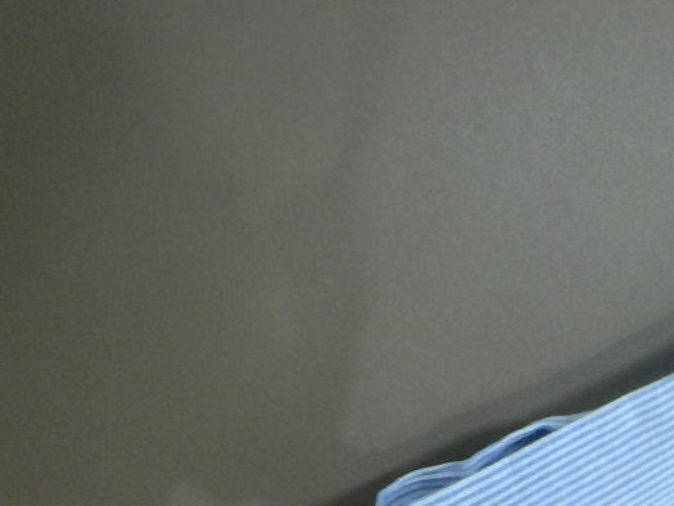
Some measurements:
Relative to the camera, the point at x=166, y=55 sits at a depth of 140 millimeters.
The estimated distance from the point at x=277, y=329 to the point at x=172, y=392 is 30 millimeters.
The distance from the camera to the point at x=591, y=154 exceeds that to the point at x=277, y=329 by 31 millimeters.
